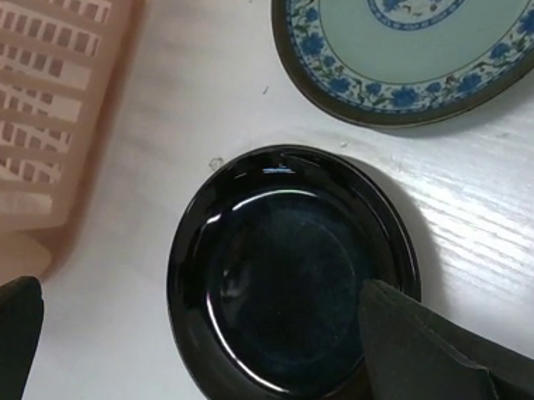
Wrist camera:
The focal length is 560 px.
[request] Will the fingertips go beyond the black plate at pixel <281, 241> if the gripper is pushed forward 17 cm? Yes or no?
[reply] Yes.
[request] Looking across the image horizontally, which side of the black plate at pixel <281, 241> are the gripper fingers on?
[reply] Left.
